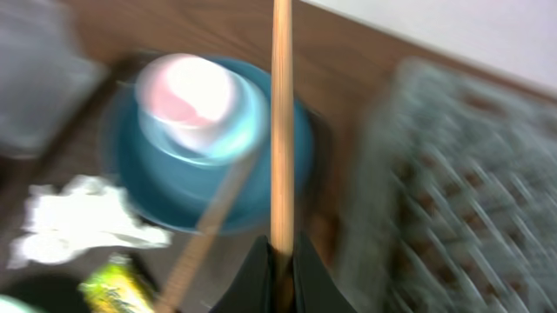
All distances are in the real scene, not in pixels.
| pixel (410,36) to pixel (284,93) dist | 453 millimetres. |
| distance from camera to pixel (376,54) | 433 millimetres. |
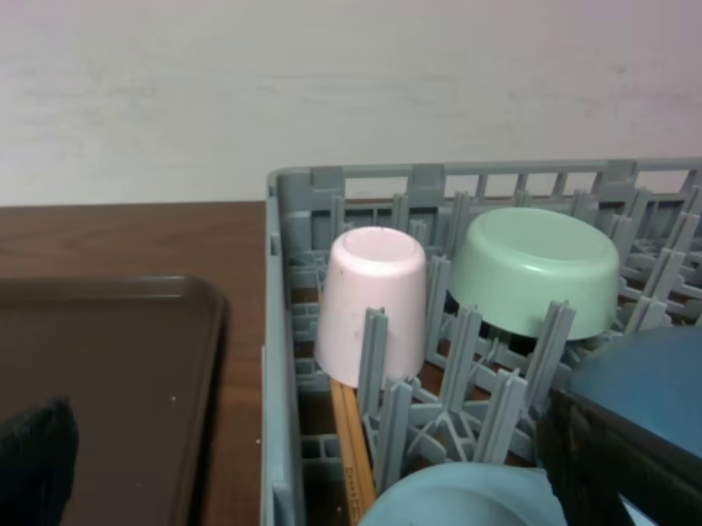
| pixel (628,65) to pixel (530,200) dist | 252 millimetres. |
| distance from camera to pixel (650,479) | 72 millimetres. |
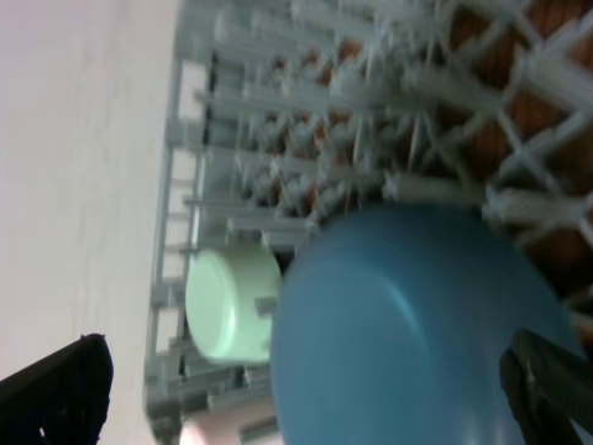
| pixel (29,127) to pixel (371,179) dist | 428 millimetres. |
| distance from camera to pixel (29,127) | 483 millimetres. |
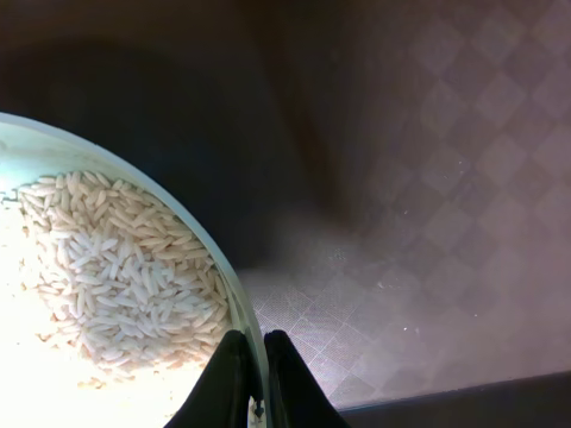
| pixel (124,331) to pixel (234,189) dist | 49 millimetres. |
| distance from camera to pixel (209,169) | 110 millimetres. |
